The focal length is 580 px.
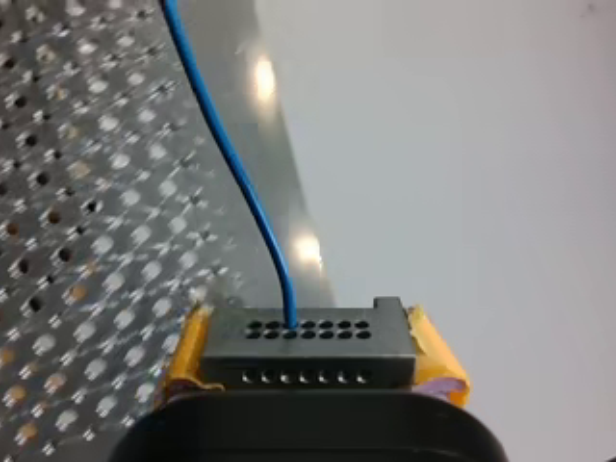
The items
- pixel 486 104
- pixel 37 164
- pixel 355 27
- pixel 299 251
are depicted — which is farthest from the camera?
pixel 486 104

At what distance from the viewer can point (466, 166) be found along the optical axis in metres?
0.393

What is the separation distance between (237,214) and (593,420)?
30.8cm

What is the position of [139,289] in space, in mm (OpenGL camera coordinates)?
(-89, -31, -304)

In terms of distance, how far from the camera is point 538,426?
1.354 ft

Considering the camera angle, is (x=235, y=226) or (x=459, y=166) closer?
(x=235, y=226)

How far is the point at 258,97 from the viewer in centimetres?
32.6

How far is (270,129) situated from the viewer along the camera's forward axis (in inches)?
12.86

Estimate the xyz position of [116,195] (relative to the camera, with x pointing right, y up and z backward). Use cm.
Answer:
(-10.0, 1.9, -30.2)

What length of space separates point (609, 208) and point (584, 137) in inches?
2.19

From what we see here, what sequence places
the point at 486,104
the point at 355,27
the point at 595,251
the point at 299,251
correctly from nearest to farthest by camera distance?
1. the point at 299,251
2. the point at 355,27
3. the point at 486,104
4. the point at 595,251

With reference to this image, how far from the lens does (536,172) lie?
410 mm

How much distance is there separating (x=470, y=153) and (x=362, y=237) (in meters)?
0.097

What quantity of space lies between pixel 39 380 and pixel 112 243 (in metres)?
0.077

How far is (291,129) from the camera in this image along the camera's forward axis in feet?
1.164

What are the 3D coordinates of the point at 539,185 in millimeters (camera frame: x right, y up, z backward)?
(162, 32, -411)

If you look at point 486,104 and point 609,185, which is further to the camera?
point 609,185

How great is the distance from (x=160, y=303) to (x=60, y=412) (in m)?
0.073

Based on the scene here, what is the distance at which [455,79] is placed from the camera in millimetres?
390

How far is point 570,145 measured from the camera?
1.377 feet

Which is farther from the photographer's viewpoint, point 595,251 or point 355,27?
point 595,251

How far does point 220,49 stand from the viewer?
32.1 cm

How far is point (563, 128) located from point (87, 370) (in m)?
0.350
